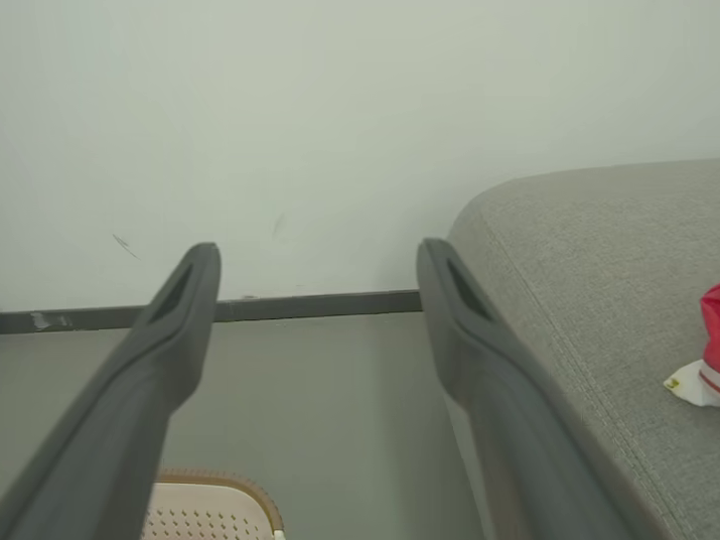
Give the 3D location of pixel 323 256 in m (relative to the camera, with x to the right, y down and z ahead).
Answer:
(-0.060, -0.027, 0.874)

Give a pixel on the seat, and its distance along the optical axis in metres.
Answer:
[604,280], 0.399 metres

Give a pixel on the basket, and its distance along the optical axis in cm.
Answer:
(242, 508), 50.3 cm

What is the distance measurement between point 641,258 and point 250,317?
678 mm

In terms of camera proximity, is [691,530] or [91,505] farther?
[691,530]

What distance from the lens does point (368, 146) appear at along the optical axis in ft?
2.53

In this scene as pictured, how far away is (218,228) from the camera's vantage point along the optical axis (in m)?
0.83

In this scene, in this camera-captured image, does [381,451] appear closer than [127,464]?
No

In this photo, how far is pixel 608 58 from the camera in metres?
0.71

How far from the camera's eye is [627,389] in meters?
0.33

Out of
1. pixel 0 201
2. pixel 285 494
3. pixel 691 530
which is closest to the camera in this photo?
pixel 691 530

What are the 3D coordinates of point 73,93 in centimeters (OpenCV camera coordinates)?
(-42.3, -26.5, 69.3)

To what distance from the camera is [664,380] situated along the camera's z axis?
1.066 ft

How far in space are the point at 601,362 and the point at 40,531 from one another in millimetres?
358

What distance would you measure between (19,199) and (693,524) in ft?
3.05

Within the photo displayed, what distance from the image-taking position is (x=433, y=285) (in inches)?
4.04

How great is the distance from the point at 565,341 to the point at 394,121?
1.542 feet

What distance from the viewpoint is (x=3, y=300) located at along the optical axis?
34.40 inches

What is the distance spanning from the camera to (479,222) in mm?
545
